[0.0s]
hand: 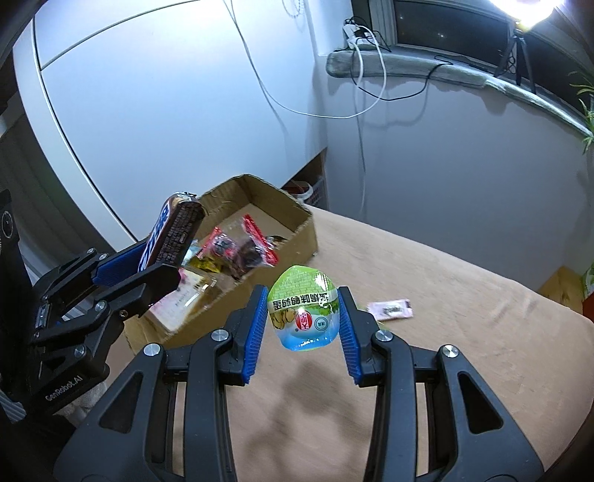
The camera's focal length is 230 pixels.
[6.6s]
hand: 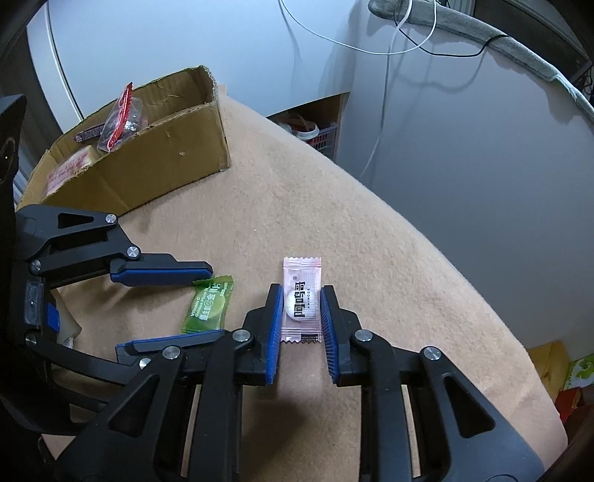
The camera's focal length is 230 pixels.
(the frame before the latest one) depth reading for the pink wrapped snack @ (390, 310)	220 mm
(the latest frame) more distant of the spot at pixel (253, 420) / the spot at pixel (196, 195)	the spot at pixel (196, 195)
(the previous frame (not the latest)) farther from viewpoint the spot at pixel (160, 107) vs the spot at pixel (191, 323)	the spot at pixel (160, 107)
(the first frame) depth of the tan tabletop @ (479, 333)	177 mm
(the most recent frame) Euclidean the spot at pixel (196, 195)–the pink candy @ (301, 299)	114 mm
